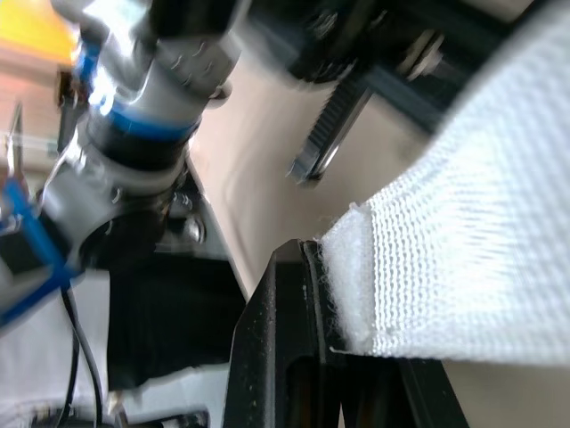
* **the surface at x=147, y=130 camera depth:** 17 cm
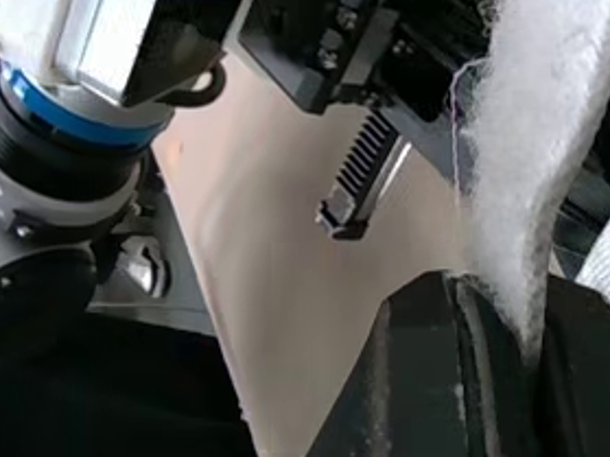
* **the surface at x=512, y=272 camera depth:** 7 cm
